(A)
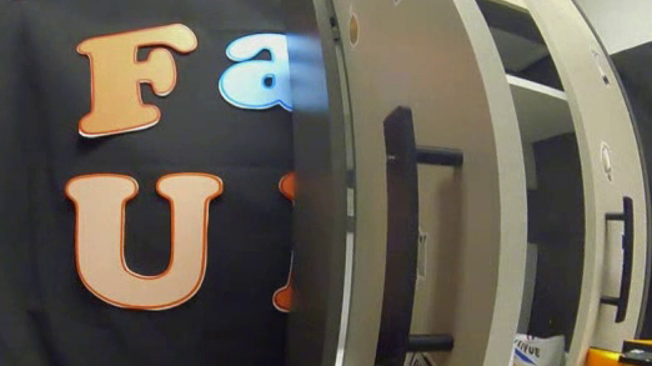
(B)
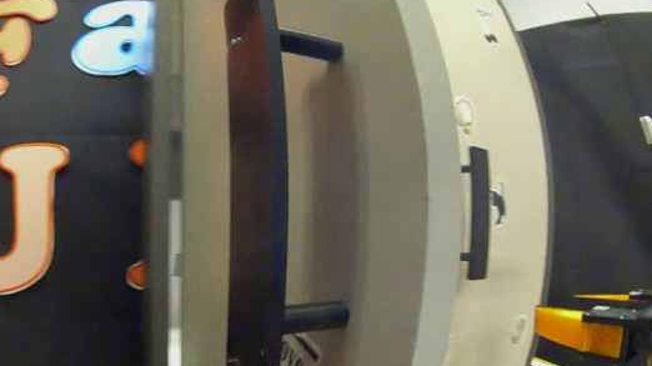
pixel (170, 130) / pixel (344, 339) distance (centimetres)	25.6
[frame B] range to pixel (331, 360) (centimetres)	13.9
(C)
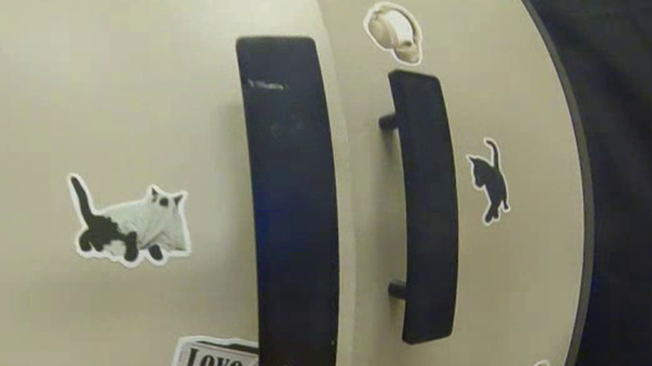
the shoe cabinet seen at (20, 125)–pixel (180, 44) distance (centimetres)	8.4
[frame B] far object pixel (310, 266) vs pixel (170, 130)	pixel (170, 130)
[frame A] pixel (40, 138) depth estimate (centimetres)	70.1
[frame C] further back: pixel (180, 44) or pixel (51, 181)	pixel (180, 44)
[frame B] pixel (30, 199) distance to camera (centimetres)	55.2
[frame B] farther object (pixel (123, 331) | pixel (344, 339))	pixel (123, 331)
